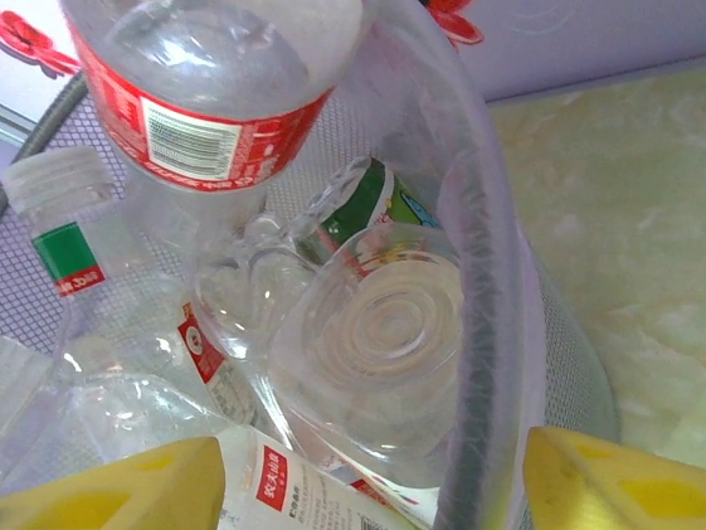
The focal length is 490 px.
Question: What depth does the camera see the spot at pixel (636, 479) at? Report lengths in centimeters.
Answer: 7 cm

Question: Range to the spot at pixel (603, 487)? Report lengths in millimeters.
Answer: 66 mm

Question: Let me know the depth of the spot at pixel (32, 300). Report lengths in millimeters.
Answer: 258 mm

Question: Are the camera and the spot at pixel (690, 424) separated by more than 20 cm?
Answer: yes

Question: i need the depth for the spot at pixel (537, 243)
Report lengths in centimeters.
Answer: 36 cm

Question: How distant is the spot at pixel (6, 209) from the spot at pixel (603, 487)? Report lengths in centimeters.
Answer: 28 cm

